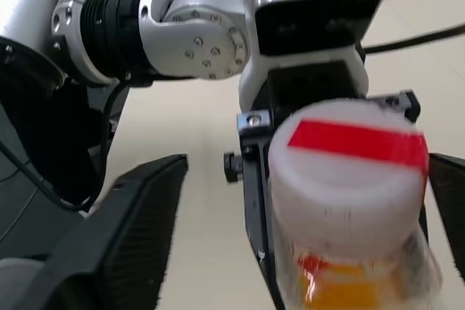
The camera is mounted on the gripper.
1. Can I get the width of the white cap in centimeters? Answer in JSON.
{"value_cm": 3.9}
